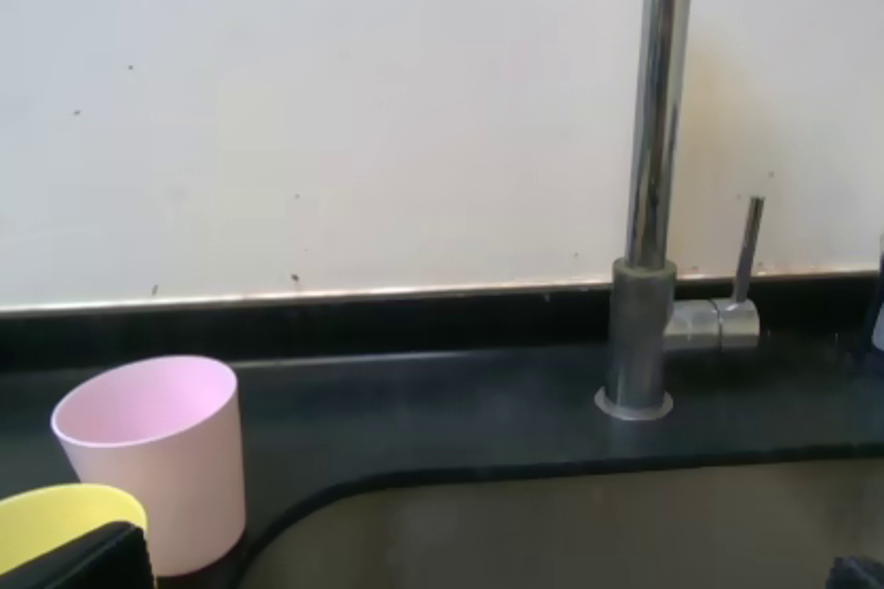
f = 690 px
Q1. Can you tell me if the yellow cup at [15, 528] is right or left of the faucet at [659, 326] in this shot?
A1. left

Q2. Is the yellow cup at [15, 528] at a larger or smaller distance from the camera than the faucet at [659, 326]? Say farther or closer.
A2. closer

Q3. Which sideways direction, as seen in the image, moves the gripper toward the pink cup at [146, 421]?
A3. left

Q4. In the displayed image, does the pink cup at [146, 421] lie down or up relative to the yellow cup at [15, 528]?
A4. up

